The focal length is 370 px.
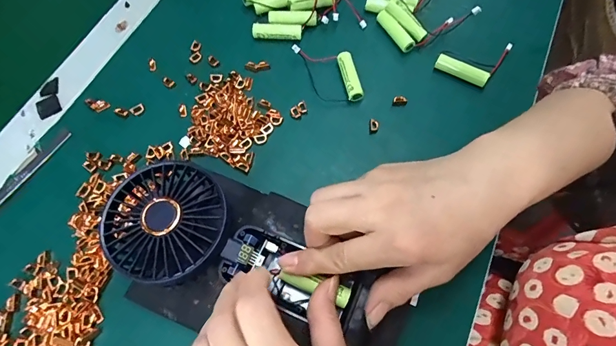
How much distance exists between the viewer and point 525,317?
0.238 metres

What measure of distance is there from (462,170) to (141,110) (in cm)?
28.9

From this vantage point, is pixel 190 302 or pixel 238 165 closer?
pixel 190 302

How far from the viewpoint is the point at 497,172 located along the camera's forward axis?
22.8cm

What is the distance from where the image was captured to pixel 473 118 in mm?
349

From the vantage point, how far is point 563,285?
22.7cm

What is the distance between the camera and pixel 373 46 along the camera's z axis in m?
0.379

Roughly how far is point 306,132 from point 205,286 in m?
0.158

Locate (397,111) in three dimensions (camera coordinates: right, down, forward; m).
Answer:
(0.085, -0.058, 0.352)

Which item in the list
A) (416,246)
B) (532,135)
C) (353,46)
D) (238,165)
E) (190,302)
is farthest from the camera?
(353,46)

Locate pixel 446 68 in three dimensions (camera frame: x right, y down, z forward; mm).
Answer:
(136, -103, 365)

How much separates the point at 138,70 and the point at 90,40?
0.249 feet

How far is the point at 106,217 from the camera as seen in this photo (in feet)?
0.852

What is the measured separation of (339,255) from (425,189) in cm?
6.8

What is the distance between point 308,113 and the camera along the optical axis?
13.77 inches

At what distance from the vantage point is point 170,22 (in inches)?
15.63

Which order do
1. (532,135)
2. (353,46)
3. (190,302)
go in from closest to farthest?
(532,135), (190,302), (353,46)

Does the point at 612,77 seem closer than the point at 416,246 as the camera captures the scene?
No

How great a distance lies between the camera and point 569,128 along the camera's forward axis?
0.797 feet

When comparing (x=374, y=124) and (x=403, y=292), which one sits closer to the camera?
(x=403, y=292)

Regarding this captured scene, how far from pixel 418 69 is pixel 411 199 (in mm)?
191

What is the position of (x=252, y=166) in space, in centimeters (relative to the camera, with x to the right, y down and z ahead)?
(-4.9, -0.6, 32.7)

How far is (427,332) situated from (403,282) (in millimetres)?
41
